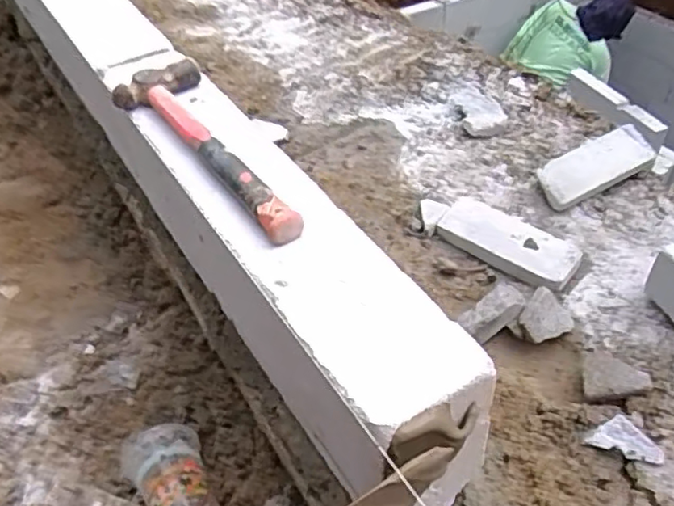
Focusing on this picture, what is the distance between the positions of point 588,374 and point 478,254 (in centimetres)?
22.4

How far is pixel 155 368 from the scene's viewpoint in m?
0.837

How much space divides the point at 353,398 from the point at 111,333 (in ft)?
2.024

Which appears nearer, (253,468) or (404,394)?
(404,394)

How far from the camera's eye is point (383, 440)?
0.379m

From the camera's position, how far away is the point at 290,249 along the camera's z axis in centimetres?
50.2

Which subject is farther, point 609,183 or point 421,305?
point 609,183

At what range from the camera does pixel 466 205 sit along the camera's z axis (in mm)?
859

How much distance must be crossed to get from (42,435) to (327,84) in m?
0.705

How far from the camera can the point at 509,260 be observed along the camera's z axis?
2.590 ft

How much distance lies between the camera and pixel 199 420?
2.588ft

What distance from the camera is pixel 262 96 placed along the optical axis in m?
1.100

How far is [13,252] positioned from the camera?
106.5 cm

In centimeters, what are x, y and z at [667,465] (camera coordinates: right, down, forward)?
(32.7, 20.9, 56.9)

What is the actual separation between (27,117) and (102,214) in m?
0.398

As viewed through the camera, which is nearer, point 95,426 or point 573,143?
point 95,426

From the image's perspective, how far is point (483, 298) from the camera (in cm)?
73.8

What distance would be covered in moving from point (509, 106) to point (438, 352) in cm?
72.4

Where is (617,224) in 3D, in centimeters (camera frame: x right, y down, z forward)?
(40.3, -4.1, 85.2)

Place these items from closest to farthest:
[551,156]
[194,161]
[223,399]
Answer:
1. [194,161]
2. [223,399]
3. [551,156]

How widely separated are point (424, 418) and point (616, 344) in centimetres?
41.1

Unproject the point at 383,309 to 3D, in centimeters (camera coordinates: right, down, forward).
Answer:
(3.5, 4.2, 44.8)

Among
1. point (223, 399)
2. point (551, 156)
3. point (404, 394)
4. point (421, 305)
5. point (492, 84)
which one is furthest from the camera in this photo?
point (492, 84)
